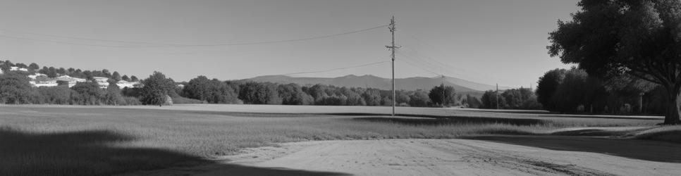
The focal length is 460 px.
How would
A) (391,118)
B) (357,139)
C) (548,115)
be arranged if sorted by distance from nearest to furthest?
(357,139) → (391,118) → (548,115)

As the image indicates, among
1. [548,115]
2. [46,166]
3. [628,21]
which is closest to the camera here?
[46,166]

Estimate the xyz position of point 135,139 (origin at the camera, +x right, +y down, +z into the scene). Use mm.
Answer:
(-8338, 2081, 18750)

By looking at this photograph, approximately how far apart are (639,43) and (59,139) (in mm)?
33157

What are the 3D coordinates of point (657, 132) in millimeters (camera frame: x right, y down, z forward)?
(17934, 2494, 26062)

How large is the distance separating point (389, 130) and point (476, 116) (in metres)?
33.8

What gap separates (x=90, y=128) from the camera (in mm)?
23141

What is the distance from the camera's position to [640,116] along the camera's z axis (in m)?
66.5

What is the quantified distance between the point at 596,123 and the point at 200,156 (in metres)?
40.5

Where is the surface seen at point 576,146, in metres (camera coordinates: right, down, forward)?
(9.86, 2.43, 19.25)

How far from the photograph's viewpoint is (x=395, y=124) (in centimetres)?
3719

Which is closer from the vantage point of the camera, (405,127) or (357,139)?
(357,139)

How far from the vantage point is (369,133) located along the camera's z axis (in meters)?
28.0

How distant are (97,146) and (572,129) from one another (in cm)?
3367

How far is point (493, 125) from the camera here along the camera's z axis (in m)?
37.2

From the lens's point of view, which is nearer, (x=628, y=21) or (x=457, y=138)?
(x=457, y=138)

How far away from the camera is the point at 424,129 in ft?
106

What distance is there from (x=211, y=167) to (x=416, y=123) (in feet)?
101

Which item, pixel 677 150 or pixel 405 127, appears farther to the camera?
pixel 405 127

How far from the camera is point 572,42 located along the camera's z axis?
34.9 meters

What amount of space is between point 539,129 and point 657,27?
429 inches

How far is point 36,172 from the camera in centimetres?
956

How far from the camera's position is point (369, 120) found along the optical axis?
1796 inches
